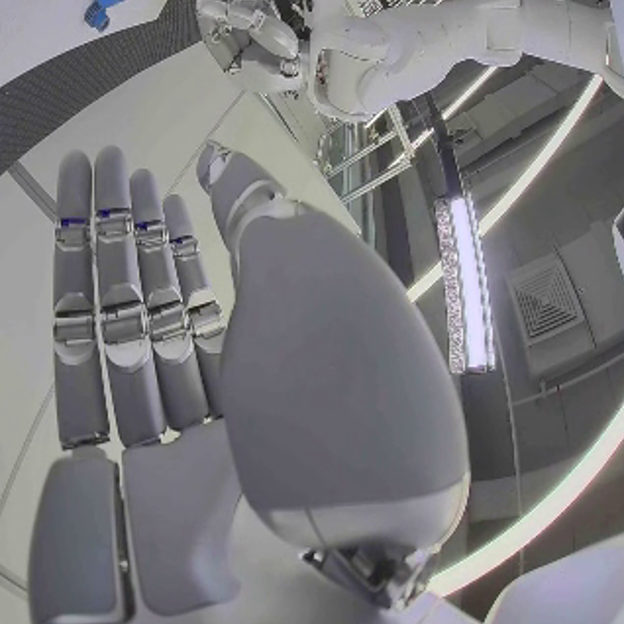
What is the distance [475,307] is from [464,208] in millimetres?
215

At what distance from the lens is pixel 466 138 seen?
10.935 feet

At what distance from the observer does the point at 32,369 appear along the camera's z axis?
2.313ft

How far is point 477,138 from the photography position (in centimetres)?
315.3

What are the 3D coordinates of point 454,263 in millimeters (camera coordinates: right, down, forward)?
(378, -88, 657)

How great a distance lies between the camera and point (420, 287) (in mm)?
1814

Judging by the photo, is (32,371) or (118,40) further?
(32,371)

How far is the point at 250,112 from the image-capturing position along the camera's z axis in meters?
1.221

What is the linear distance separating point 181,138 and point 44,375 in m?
1.122

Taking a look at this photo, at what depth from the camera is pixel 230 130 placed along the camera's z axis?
4.003 feet

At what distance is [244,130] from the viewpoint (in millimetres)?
1232

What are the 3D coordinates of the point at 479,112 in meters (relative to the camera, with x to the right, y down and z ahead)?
(2.623, -2.189, 3.132)

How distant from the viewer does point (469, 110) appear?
3.269m

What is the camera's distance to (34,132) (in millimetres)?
174

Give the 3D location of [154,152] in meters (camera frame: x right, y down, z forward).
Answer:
(-0.718, -0.584, 0.978)

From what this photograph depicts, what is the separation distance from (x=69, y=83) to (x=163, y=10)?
0.179 m

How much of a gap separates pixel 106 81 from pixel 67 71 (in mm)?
129

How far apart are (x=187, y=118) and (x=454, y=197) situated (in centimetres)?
120.3

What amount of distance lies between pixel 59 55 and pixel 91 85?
124 mm
